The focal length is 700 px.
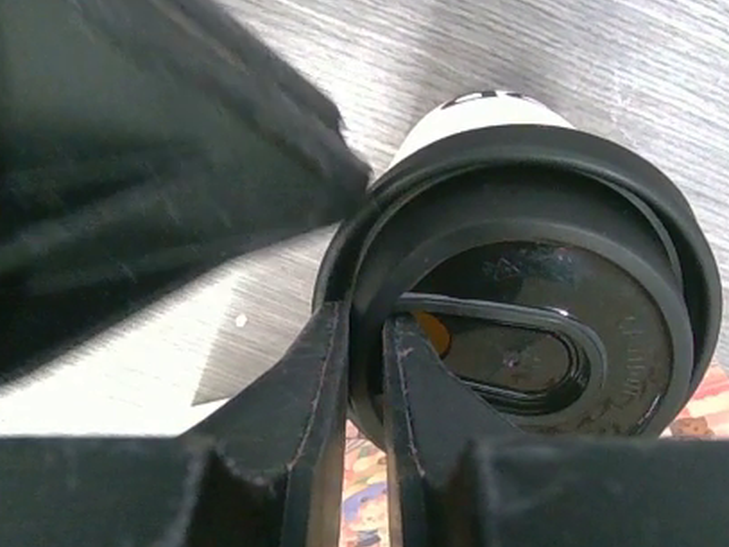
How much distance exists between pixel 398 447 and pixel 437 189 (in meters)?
0.067

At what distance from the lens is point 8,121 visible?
0.272 feet

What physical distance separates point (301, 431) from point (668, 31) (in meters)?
0.202

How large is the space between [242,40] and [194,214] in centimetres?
3.1

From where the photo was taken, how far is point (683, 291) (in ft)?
0.470

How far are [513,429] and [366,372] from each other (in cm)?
5.6

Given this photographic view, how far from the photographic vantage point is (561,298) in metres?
0.133

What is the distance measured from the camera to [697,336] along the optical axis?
14.5cm

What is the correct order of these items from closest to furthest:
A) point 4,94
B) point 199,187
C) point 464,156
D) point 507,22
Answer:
1. point 4,94
2. point 199,187
3. point 464,156
4. point 507,22

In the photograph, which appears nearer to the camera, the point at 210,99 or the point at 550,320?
the point at 210,99

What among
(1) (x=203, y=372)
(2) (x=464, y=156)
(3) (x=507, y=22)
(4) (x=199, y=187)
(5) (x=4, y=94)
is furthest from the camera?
(1) (x=203, y=372)

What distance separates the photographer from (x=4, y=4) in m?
0.071

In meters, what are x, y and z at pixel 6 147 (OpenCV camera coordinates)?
(-0.044, -0.015, 0.086)

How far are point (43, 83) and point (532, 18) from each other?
184 mm

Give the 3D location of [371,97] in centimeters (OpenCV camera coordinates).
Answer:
(0.3, -6.2, 24.5)

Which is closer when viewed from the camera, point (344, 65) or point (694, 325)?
point (694, 325)

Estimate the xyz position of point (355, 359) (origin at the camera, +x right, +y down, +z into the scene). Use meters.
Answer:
(-0.002, 0.017, 0.139)

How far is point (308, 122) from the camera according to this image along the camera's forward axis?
0.115 metres

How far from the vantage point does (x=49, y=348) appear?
0.106m

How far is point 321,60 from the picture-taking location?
24.1 centimetres

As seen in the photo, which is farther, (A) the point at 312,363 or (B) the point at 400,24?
(B) the point at 400,24

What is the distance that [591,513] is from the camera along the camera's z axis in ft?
0.104

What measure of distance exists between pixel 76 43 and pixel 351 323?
0.076 metres
